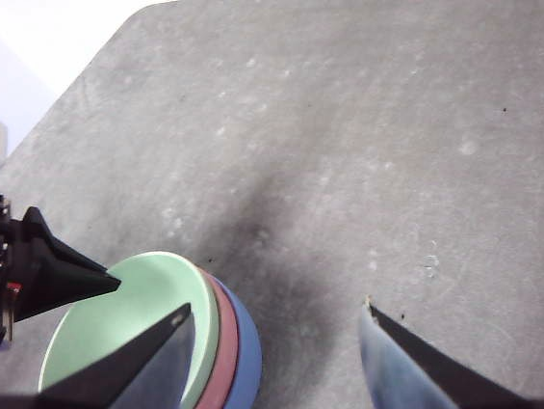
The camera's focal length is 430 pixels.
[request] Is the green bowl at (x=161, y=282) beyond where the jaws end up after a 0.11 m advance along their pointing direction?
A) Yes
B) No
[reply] A
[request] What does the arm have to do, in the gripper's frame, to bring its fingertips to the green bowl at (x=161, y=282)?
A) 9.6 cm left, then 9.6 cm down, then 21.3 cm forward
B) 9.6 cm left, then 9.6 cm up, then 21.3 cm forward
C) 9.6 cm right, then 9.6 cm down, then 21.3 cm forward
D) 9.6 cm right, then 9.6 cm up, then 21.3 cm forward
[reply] A
